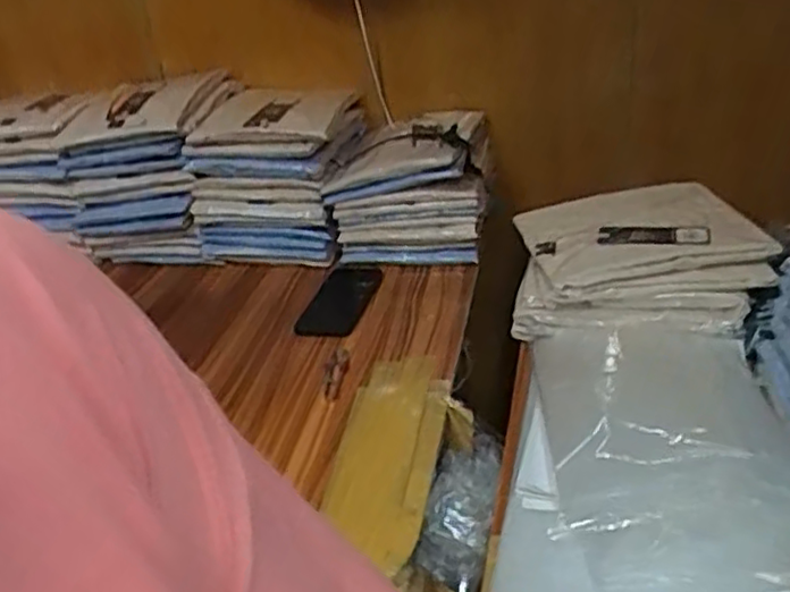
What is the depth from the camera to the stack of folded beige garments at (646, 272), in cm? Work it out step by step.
Opposite edges: (527, 260), (782, 250)
Actual size across the line of sight ≈ 31.3 cm
Apparent size = √((782 − 527)² + (260 − 250)²) = 255 px
Focal length ≈ 740 px
Depth = focal length × actual size ÷ apparent size = 740 × 31.3 ÷ 255 = 90.8 cm
